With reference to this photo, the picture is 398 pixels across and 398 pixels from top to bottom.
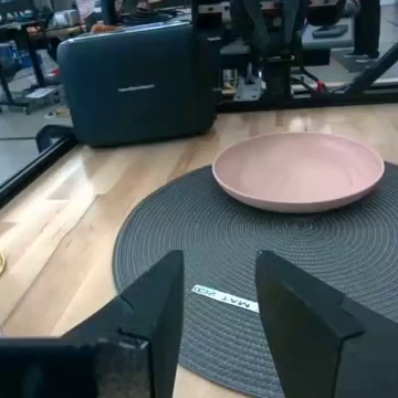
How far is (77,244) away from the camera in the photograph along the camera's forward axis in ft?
1.249

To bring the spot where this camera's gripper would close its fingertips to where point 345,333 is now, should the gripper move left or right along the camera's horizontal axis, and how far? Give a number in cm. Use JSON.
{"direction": "right", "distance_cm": 1.8}

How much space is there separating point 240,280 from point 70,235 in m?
0.203

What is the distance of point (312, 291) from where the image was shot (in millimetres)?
77

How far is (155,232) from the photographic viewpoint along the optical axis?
1.250 ft

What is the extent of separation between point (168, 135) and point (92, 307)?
36.2 cm

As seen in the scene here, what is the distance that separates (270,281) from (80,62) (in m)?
0.540

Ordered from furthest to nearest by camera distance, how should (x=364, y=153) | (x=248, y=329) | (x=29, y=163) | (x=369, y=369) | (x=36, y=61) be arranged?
(x=36, y=61) > (x=29, y=163) > (x=364, y=153) > (x=248, y=329) > (x=369, y=369)

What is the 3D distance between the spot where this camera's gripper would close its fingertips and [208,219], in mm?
282

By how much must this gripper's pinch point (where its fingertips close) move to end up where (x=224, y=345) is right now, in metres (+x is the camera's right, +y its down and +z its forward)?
(0.012, 0.083, 0.142)

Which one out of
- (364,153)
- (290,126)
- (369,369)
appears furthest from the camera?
(290,126)

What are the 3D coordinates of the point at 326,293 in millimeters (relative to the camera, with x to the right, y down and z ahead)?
(27, 20, 77)

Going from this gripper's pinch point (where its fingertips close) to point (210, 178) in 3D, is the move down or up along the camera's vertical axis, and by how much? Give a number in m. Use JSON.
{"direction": "up", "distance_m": 0.047}

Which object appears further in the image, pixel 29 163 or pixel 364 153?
pixel 29 163

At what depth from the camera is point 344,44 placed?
0.971 m

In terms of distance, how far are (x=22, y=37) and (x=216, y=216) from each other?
447.8 centimetres

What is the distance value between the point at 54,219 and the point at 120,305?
39.5cm

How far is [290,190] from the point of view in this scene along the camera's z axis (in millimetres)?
416

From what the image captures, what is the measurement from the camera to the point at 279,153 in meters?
0.502

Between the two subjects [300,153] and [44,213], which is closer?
[44,213]

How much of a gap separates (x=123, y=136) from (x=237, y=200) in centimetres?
26.4

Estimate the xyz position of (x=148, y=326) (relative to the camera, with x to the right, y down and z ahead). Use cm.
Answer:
(-0.9, 2.2, 6.2)

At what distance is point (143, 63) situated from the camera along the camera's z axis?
0.542 m

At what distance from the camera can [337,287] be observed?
0.945 ft

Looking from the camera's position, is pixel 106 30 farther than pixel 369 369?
Yes

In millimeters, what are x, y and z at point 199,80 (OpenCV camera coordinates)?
(0, -188, 569)

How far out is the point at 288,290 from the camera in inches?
3.11
